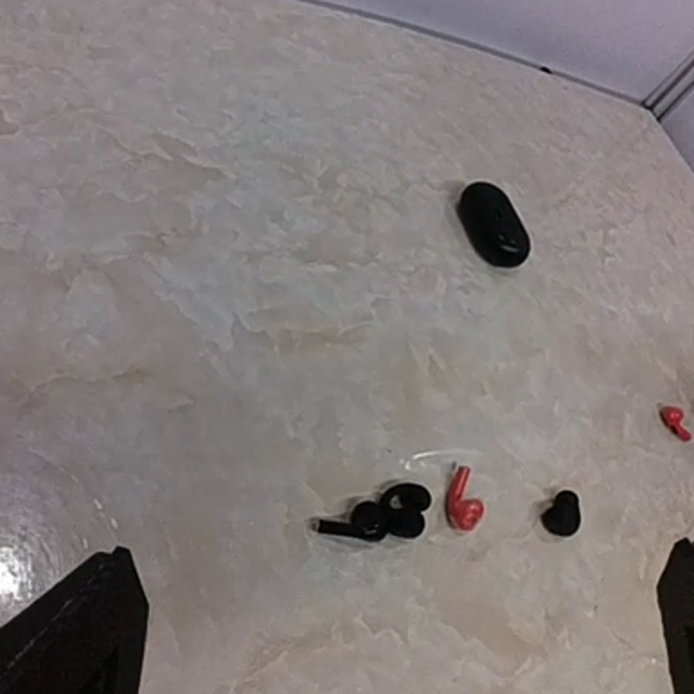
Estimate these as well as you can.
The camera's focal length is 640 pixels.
Query: In this view, is the red earbud at [464, 513] located to the left of the fingertips?
Result: no
Query: what's the camera-frame offset from the red earbud at [464, 513] to the black earbud at [563, 516] (left/right, up/down, forward/back)? (in millimeters)
Result: right: 57, down: 16 and forward: 29
